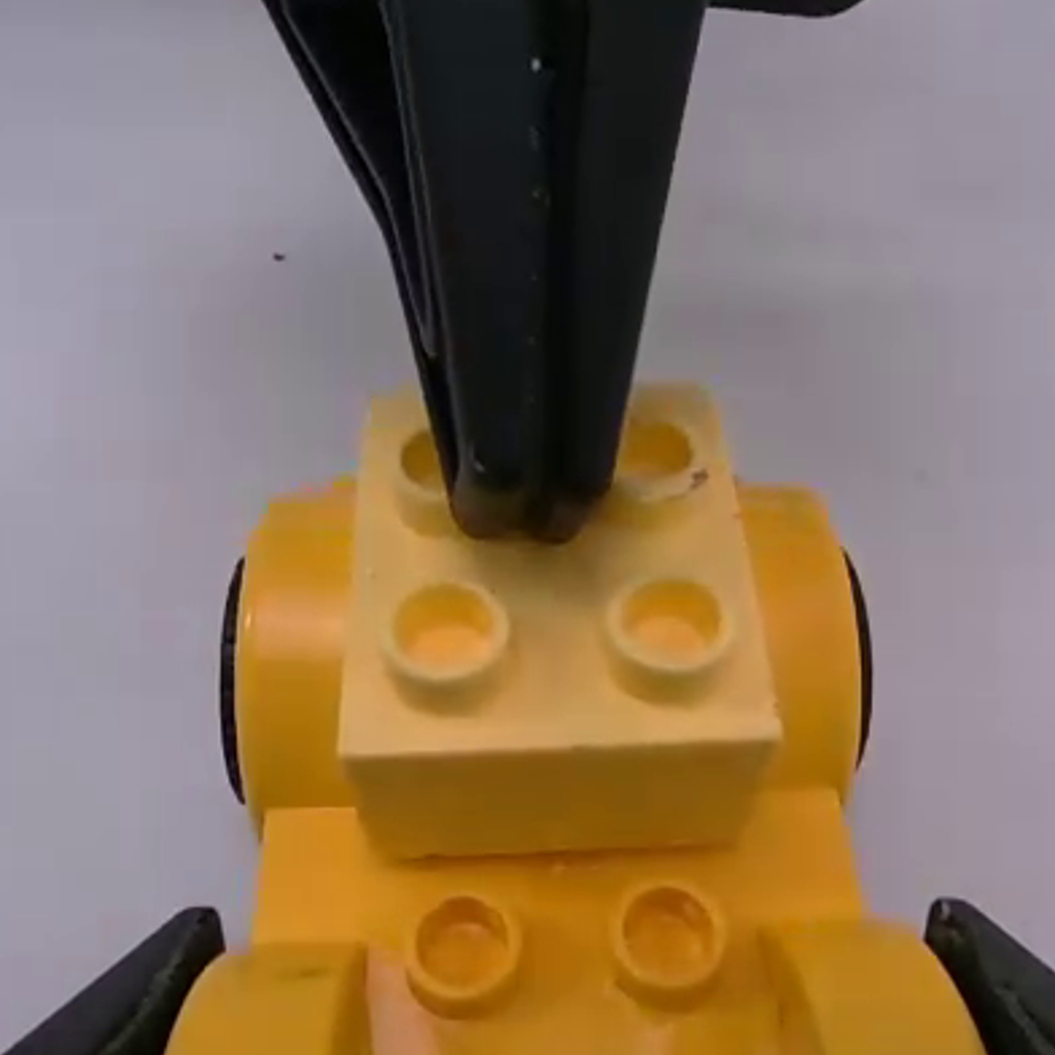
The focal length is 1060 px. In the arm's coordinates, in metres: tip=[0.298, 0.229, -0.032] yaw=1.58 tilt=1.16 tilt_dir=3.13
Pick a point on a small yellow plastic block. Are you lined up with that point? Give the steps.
Small yellow plastic block: pixel (544, 695)
Going straight down, the gripper lands at: (581, 967)
Error right in the picture ~ -0.004 m
Error up in the picture ~ 0.008 m
Picture right, in the arm's axes = (cos(yaw), sin(yaw)) = (cos(1.58), sin(1.58)) = (-0.009, 1.000)
Picture up, in the arm's axes = (-sin(yaw), cos(yaw)) = (-1.000, -0.009)
Move = error right * picture right + error up * picture up = -0.004 * (-0.009, 1.000) + 0.008 * (-1.000, -0.009) = (-0.008, -0.004) m
New position = tip + move = (0.298, 0.229) + (-0.008, -0.004) = (0.290, 0.225) m
Distance to move = sqrt((-0.008)**2 + (-0.004)**2) = 0.009 m
Lined up (within 0.02 m)? 0.009 < 0.02, so yes
